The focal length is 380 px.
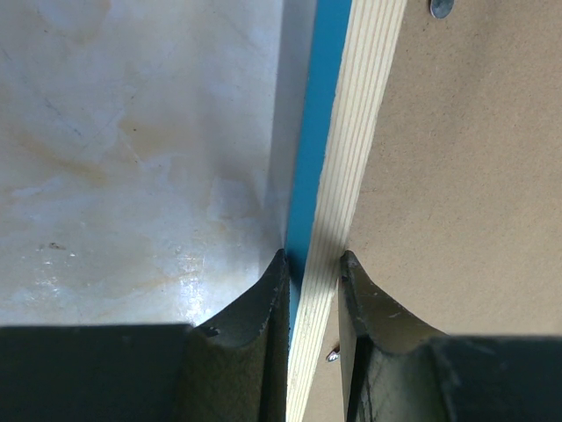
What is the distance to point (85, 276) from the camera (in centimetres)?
13.3

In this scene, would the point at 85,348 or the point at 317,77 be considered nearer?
the point at 85,348

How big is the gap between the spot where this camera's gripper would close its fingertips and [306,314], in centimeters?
2.4

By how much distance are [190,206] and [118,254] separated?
29mm

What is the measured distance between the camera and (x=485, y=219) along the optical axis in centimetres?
17.0

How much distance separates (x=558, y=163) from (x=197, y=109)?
6.39 inches

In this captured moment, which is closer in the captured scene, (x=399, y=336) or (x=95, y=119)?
(x=399, y=336)

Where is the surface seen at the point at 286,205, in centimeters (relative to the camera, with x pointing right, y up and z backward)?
(0.2, 0.2, -14.0)

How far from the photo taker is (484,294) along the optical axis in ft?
0.69

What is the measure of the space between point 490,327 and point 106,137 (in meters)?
0.24

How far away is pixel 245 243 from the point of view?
0.14 m

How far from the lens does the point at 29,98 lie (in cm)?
9.7

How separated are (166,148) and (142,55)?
0.085 ft

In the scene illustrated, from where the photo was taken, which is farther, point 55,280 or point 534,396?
point 55,280

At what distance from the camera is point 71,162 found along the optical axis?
109mm

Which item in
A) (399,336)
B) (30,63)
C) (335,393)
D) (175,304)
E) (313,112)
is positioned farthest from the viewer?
(335,393)

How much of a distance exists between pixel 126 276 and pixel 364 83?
0.338 ft

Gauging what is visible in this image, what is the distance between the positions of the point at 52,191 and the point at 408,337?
0.335 ft

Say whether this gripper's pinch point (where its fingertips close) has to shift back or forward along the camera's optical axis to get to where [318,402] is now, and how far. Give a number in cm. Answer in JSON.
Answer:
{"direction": "forward", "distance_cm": 6.9}

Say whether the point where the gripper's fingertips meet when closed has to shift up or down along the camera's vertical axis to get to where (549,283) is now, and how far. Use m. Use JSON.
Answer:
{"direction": "down", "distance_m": 0.028}

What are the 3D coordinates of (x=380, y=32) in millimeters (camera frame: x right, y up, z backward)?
(28, 50, -104)

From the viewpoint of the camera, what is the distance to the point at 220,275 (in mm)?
151

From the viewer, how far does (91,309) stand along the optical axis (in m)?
0.14

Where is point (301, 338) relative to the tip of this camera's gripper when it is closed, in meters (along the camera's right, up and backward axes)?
(-0.005, -0.035, -0.014)

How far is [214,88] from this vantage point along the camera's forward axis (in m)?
0.11

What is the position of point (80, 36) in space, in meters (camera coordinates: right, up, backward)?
(-0.047, 0.041, -0.092)

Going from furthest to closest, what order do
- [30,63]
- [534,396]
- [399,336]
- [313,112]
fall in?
[313,112]
[30,63]
[399,336]
[534,396]
